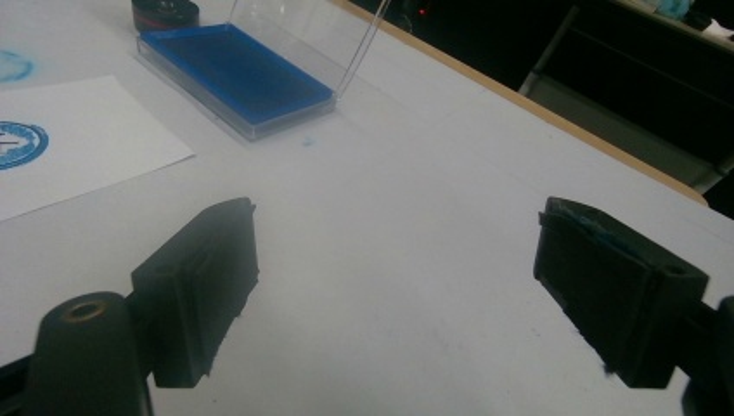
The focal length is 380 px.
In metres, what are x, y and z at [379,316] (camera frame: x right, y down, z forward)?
(0.007, 0.054, 0.189)

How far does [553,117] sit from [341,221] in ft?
1.275

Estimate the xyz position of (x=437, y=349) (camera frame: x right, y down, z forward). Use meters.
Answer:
(0.035, 0.069, 0.184)

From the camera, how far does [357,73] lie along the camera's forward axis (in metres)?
0.381

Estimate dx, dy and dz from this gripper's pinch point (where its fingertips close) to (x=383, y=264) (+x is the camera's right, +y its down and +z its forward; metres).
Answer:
(0.001, 0.026, 0.101)

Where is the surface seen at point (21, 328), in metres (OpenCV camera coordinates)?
(-0.131, 0.046, 0.142)

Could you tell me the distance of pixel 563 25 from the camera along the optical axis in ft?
4.747

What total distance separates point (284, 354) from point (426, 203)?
142 mm

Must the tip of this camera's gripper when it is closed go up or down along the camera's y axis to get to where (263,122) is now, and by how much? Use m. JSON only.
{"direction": "up", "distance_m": 0.064}

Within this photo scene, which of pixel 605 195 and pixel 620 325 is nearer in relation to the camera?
pixel 620 325

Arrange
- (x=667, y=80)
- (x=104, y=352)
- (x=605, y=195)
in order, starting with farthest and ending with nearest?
1. (x=667, y=80)
2. (x=605, y=195)
3. (x=104, y=352)

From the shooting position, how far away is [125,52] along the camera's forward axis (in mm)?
293

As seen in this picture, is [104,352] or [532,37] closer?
[104,352]

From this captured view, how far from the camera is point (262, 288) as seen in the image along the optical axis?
0.182 metres

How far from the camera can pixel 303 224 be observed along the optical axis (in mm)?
218

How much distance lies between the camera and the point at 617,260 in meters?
0.070

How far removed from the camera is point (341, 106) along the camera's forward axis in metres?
0.325

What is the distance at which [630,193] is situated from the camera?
0.356 meters

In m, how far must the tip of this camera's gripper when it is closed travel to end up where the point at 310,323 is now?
0.087

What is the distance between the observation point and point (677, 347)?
0.214 ft

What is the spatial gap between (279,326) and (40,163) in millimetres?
156

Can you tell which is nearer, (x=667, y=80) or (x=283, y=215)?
(x=283, y=215)

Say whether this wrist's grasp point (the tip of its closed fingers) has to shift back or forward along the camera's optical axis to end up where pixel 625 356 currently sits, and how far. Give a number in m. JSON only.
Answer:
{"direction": "back", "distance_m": 0.043}

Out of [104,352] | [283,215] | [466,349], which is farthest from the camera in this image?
[283,215]

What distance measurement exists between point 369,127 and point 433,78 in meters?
0.155

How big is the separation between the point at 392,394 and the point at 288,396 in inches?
1.75
